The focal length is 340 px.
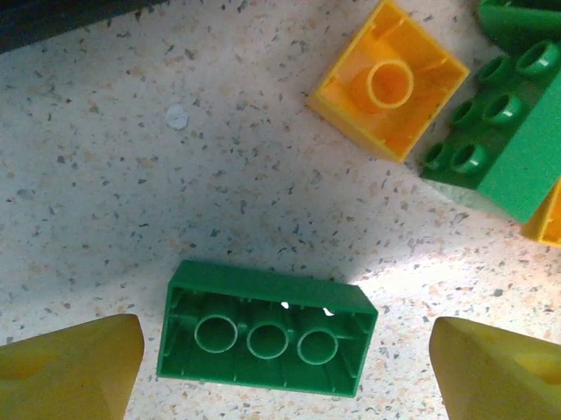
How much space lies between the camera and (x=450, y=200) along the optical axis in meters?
0.125

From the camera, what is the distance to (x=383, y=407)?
14.0 cm

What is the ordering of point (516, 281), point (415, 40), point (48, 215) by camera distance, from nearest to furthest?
point (415, 40)
point (48, 215)
point (516, 281)

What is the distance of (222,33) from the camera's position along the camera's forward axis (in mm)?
107

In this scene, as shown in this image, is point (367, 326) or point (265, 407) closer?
point (367, 326)

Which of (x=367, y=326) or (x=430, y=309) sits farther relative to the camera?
(x=430, y=309)

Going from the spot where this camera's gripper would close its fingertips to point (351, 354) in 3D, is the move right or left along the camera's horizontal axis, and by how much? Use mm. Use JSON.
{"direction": "right", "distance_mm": 22}

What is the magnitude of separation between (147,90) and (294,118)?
48 millimetres

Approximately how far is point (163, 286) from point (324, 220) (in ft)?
0.204

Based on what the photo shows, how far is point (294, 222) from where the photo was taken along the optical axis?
0.121m

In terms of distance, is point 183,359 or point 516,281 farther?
point 516,281

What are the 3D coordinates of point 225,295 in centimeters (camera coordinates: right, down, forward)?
(-1.8, 2.8, 11.0)

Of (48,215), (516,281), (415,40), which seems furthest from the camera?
(516,281)

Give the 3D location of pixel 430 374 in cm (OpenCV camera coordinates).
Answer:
(6.2, 6.8, 13.9)

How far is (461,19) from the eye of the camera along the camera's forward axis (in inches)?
4.42

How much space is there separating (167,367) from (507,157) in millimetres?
115

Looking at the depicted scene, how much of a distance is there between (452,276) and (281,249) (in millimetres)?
68

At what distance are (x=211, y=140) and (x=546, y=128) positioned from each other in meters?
0.096

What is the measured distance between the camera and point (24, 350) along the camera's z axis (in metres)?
0.071

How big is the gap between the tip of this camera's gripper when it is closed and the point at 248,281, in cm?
2.4

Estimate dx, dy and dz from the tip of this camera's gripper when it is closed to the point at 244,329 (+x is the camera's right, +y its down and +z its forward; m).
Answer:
(-0.014, 0.007, 0.023)

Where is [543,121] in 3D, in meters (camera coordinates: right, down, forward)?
(0.070, -0.023, 0.089)

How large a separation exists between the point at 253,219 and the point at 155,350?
0.203 ft

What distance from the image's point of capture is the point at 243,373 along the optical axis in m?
0.109

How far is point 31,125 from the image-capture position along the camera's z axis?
107 millimetres

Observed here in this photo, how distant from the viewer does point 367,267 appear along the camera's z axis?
127 mm

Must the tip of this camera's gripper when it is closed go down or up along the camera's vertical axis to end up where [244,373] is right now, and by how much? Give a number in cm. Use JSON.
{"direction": "down", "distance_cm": 1.8}
